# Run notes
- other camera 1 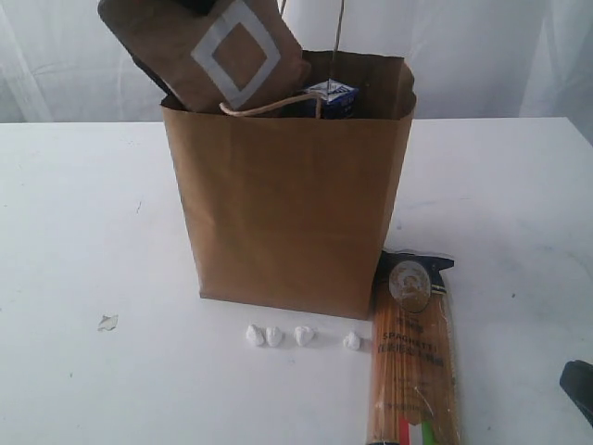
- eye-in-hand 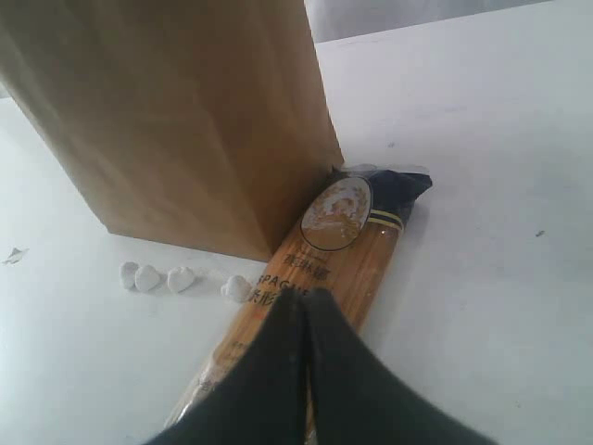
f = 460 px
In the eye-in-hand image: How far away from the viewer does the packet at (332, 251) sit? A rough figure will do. 0.32 m.
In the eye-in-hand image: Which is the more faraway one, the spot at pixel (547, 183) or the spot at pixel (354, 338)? The spot at pixel (547, 183).
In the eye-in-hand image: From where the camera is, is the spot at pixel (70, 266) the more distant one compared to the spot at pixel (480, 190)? Yes.
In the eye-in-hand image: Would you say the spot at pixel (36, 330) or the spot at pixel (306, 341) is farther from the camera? The spot at pixel (36, 330).
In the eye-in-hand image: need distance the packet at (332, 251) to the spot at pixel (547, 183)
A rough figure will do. 0.17 m.
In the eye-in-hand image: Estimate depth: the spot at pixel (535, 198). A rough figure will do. 0.34 m.
